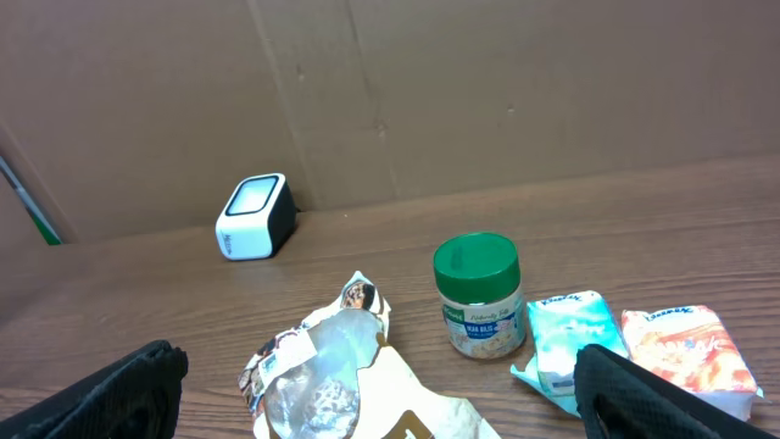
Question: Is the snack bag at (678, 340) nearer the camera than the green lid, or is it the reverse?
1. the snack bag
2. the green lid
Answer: 1

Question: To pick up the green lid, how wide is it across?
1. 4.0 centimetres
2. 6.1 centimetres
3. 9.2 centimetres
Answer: 2

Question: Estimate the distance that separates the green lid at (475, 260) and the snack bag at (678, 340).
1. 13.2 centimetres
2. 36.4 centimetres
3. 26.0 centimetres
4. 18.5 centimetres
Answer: 1

